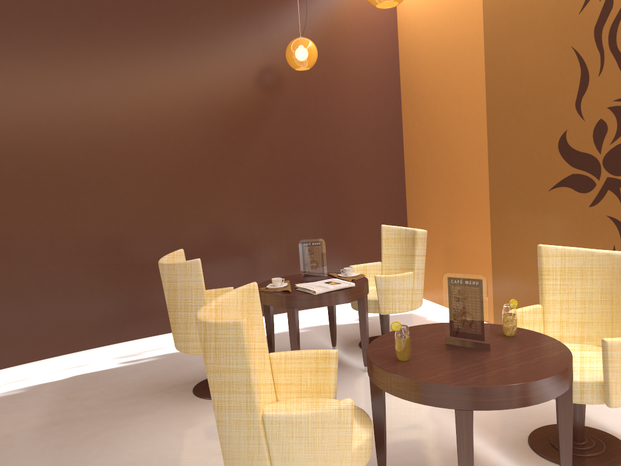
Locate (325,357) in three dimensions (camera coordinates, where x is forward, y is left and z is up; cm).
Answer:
(250, -7, -58)

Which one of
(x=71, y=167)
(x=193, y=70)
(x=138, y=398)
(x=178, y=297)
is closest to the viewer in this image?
(x=178, y=297)

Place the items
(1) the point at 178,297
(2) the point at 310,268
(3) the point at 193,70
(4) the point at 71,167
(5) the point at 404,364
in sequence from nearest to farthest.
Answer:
(5) the point at 404,364
(1) the point at 178,297
(2) the point at 310,268
(4) the point at 71,167
(3) the point at 193,70

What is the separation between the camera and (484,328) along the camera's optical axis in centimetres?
236

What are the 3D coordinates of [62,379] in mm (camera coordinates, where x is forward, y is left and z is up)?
(4376, 2021, -1192)

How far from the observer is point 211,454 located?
298 cm

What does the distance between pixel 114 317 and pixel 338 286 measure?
2310mm

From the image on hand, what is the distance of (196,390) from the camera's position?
12.8 feet

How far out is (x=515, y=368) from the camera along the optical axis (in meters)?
2.13

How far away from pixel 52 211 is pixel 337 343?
2.73 m

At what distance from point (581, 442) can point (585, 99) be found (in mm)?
2143

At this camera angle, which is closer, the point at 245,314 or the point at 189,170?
the point at 245,314

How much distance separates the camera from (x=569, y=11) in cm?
359

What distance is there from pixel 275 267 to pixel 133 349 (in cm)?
159

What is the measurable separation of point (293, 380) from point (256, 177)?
3.23 m

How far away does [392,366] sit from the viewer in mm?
2241

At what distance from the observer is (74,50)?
464 cm

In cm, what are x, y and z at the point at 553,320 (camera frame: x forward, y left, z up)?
(306, -138, -50)

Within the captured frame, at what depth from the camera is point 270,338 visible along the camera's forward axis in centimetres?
438

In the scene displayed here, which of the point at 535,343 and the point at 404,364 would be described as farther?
the point at 535,343

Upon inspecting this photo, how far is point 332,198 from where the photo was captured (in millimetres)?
5773

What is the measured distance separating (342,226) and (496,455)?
3.35m

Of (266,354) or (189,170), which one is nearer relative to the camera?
(266,354)
